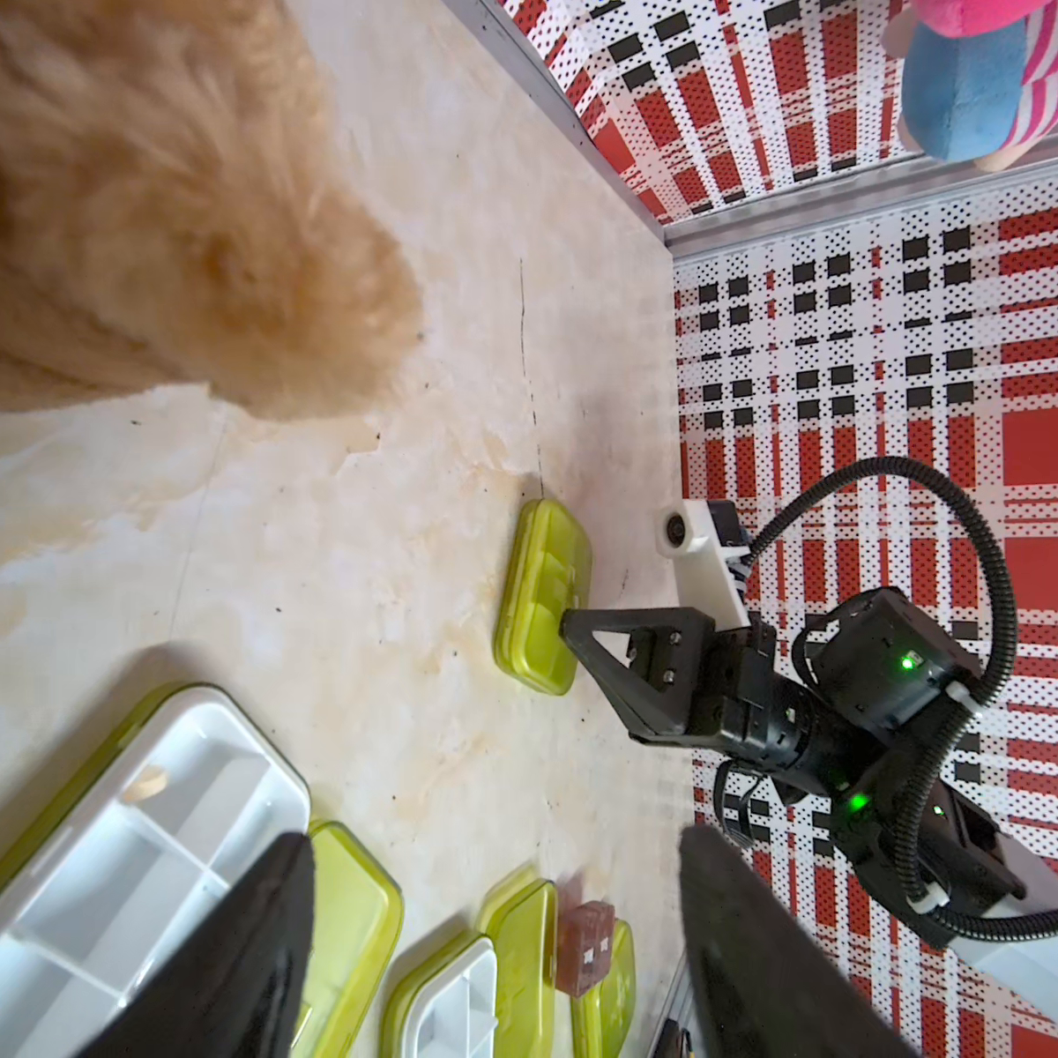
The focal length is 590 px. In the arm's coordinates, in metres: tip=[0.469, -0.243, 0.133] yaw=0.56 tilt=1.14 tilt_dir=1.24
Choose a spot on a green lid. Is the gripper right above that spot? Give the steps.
Green lid: at (547, 585)
Where the gripper would land: (144, 774)
Gap right in the picture ≈ 0.214 m
Gap up in the picture ≈ 0.049 m
Picture right, in the arm's axes = (cos(yaw), sin(yaw)) = (cos(0.56), sin(0.56)) = (0.847, 0.531)
Picture up, in the arm's axes = (-sin(yaw), cos(yaw)) = (-0.531, 0.847)
Move = gap right × picture right + gap up × picture up = 0.214 × (0.847, 0.531) + 0.049 × (-0.531, 0.847) = (0.155, 0.155) m
Goal = tip + move = (0.469, -0.243) + (0.155, 0.155) = (0.624, -0.088) m
Distance to move = √(0.155² + 0.155²) = 0.219 m
Lined up (within 0.02 m)? 0.219 ≥ 0.02, so no
